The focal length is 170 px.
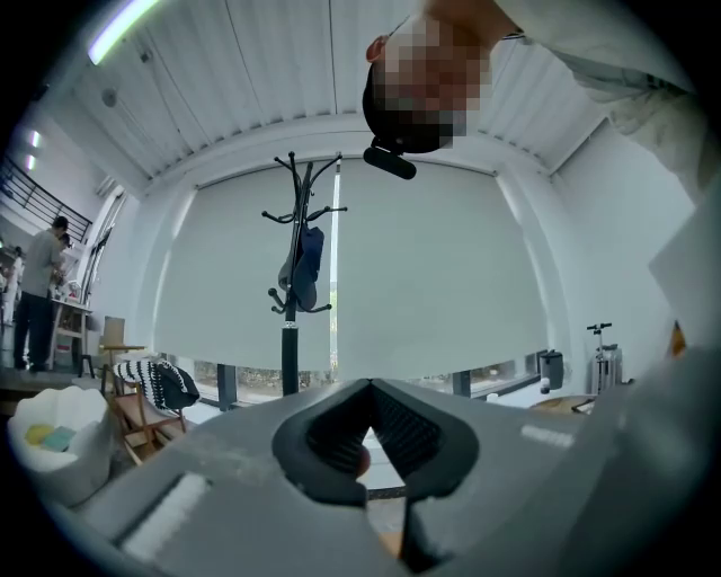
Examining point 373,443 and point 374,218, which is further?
point 374,218

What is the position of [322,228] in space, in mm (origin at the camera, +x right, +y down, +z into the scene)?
(-294, -460, 1155)

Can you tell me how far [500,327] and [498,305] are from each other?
156 mm

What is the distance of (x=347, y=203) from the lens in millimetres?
1211

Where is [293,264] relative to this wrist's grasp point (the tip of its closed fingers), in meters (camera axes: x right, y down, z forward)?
(-0.238, -0.145, 0.418)

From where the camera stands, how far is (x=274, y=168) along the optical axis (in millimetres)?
1327

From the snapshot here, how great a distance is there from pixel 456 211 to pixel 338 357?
4.684ft

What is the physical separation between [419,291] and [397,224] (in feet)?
1.679

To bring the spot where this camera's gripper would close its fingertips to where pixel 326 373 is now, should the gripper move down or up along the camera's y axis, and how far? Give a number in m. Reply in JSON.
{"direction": "down", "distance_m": 0.420}

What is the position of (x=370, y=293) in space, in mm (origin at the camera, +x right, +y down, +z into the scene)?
(39, 8, 1046)

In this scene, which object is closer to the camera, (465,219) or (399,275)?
(399,275)

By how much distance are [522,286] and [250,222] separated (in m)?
2.264

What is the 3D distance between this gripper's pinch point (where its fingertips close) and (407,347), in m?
0.939

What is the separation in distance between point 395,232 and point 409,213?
8.59 inches

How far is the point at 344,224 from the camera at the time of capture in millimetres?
1162

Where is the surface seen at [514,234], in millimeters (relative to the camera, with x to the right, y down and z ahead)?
(1373, -525, 1206)

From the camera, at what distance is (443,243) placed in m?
1.146

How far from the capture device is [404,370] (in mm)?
938

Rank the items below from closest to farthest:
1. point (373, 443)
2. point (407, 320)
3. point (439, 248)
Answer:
1. point (373, 443)
2. point (407, 320)
3. point (439, 248)

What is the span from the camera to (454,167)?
4.521 feet

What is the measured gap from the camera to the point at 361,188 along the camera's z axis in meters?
1.251

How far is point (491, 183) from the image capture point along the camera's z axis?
136.0cm

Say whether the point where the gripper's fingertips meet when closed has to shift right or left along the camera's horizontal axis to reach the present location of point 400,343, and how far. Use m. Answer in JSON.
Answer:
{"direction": "right", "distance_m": 0.210}

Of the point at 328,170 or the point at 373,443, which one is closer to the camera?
the point at 373,443

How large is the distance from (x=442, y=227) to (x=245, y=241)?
1516 millimetres

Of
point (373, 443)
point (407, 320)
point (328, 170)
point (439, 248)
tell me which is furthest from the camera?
point (328, 170)

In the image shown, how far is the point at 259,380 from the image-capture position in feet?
3.537
